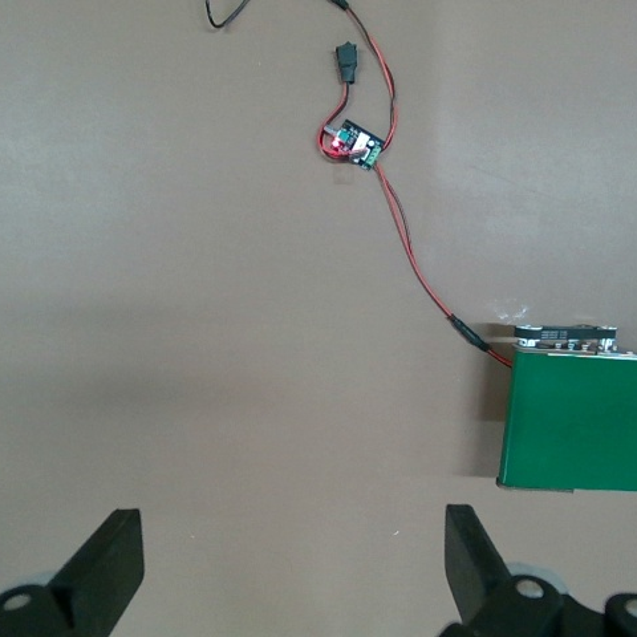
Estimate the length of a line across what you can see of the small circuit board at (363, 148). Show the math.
Physical size ≈ 5.1 cm
Endpoints: (337, 133), (378, 157)
Size in pixels = sqrt((378 - 337)^2 + (157 - 133)^2) = 48 px
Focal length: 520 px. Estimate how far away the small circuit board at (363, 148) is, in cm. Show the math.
Depth = focal length * physical size / size in pixels = 520 * 5.1 / 48 = 55.2 cm
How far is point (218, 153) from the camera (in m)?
0.55
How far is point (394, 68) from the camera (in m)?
0.54
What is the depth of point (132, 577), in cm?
14.3
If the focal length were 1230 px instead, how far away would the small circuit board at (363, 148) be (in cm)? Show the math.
Depth = focal length * physical size / size in pixels = 1230 * 5.1 / 48 = 130.7 cm
